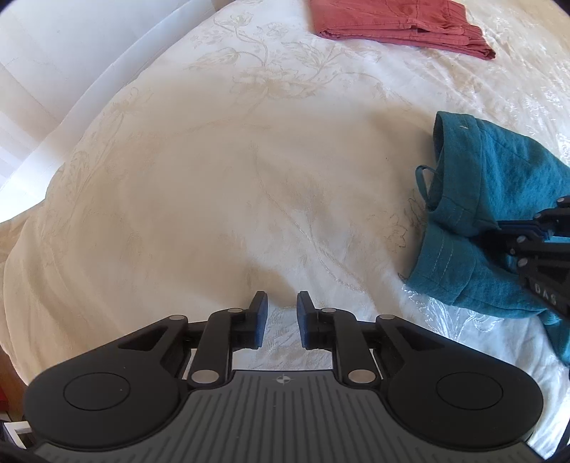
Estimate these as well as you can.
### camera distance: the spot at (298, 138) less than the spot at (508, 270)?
No.

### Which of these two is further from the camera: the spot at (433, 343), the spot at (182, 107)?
spot at (182, 107)

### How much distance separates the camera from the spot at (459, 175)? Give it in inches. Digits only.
6.3

